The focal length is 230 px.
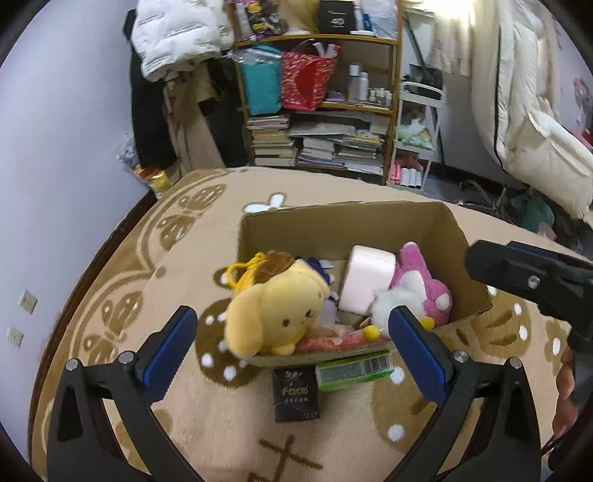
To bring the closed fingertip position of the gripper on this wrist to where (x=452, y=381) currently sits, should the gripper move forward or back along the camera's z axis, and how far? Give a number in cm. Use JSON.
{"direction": "back", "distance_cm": 7.8}

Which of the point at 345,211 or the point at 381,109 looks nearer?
the point at 345,211

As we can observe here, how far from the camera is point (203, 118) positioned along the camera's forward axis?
0.888m

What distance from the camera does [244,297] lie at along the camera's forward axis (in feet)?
0.508

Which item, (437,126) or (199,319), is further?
(437,126)

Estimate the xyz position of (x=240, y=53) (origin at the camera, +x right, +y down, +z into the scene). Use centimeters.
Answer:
(-21.5, -77.2, 67.9)

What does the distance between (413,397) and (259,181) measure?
1.540 feet

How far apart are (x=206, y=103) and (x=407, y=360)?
1176mm

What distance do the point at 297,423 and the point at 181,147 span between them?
1.128 m

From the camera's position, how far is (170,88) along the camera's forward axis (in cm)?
69.8

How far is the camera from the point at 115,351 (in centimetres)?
23.8

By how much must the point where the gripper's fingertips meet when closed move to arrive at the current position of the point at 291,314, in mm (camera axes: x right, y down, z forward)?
(-1, 20, 34)

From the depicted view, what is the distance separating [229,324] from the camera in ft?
0.474

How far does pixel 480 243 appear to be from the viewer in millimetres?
77

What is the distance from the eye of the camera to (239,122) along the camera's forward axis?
3.383 ft

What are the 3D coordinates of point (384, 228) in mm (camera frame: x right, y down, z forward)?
(111, -17, 262)

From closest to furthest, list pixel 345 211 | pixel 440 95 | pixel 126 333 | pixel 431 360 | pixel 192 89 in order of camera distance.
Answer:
pixel 431 360 → pixel 345 211 → pixel 126 333 → pixel 440 95 → pixel 192 89

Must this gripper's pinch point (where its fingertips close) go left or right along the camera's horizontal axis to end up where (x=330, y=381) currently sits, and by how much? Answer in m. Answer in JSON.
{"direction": "right", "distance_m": 0.035}

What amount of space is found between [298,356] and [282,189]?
1.171 ft

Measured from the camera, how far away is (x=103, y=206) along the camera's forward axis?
32.80 inches

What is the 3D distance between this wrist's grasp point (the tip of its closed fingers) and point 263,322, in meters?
0.036

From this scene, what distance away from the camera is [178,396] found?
0.208 meters

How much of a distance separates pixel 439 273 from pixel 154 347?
0.999 feet

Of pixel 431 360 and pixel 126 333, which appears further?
pixel 126 333

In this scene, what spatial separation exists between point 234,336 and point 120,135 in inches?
47.33

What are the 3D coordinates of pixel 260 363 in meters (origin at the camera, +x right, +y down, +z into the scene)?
(-0.030, 0.111, 0.187)

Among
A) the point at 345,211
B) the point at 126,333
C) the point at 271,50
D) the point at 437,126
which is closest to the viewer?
the point at 345,211
